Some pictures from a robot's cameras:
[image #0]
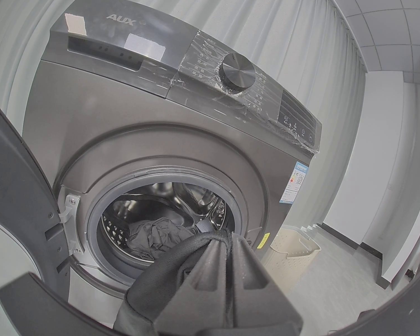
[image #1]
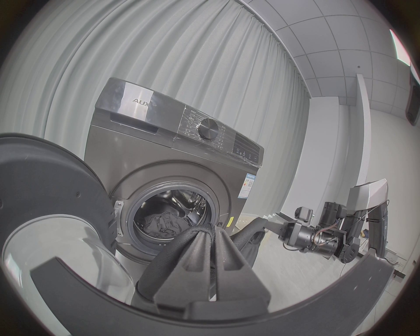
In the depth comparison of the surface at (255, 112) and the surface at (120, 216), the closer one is the surface at (120, 216).
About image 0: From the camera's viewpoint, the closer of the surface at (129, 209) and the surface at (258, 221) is the surface at (258, 221).
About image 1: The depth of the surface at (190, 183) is 13.7 in.
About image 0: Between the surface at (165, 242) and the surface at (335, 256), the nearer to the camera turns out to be the surface at (165, 242).
